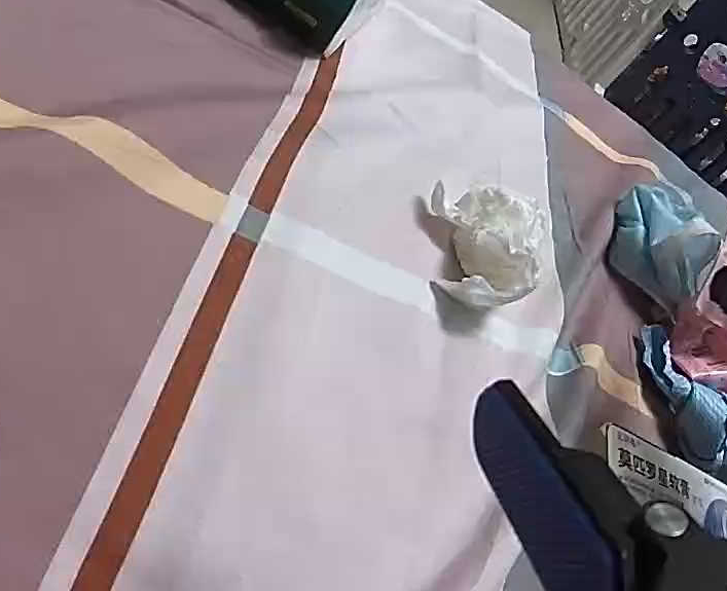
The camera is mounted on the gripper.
Of the white crumpled bag at pixel 493,237 and the patchwork cloth at pixel 10,213, the camera is farther from the white crumpled bag.
Looking through the camera, pixel 525,273 is about 25.1 cm away.
The segment joining pixel 194,265 and the patchwork cloth at pixel 10,213 has a length of 6.3 cm.
The scene depth at pixel 194,265 is 20.4 cm.
Between pixel 692,67 and pixel 104,534, the more distant from the lens is pixel 692,67.
Pixel 93,147 sits 20.0 cm from the camera.
